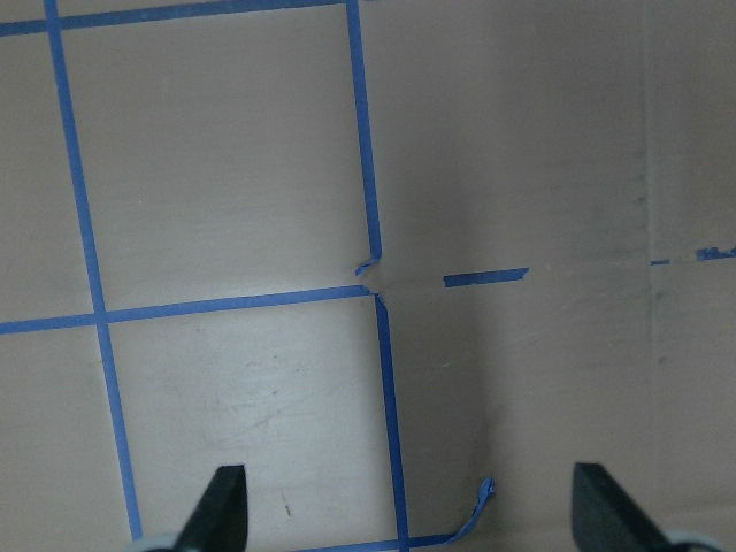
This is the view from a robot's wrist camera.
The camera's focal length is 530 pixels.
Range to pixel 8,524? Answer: 0.482 m.
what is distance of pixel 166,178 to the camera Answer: 0.448 m.
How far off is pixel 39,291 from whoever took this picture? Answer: 0.456 m.
